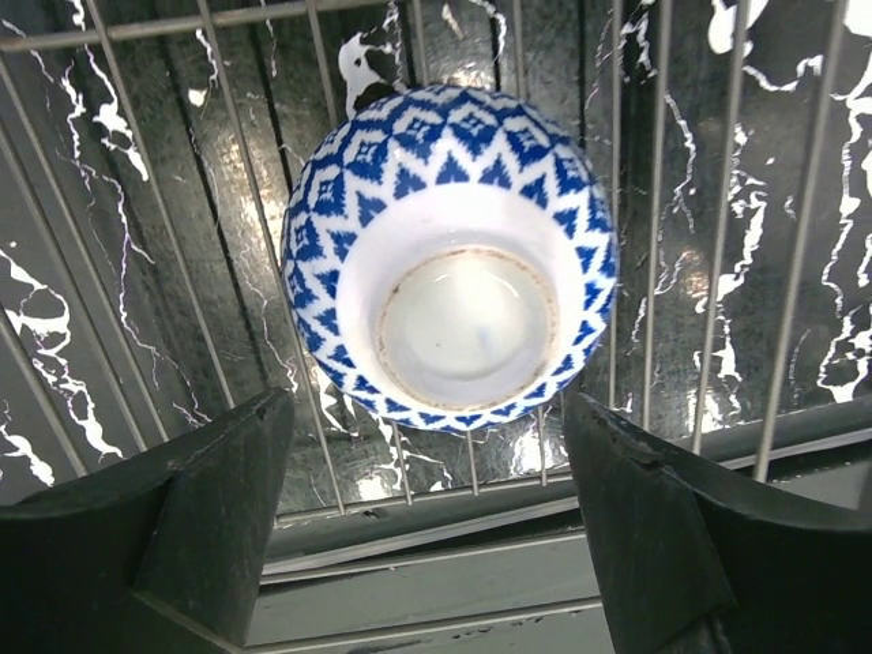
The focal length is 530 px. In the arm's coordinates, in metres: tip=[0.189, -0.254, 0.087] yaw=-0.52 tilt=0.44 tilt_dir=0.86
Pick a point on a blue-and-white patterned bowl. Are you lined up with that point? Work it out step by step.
Blue-and-white patterned bowl: pixel (450, 245)
Where the gripper would land: (431, 400)
Offset right in the picture: about 0.005 m
Offset up in the picture: about 0.044 m
Picture right, in the arm's axes = (cos(yaw), sin(yaw)) = (cos(-0.52), sin(-0.52)) = (0.868, -0.497)
Picture up, in the arm's axes = (-sin(yaw), cos(yaw)) = (0.497, 0.868)
Move = offset right * picture right + offset up * picture up = 0.005 * (0.868, -0.497) + 0.044 * (0.497, 0.868) = (0.026, 0.036) m
Goal = tip + move = (0.189, -0.254) + (0.026, 0.036) = (0.215, -0.218) m
Length of the move = sqrt(0.026^2 + 0.036^2) = 0.044 m
Lined up (within 0.02 m)? 0.044 >= 0.02, so no
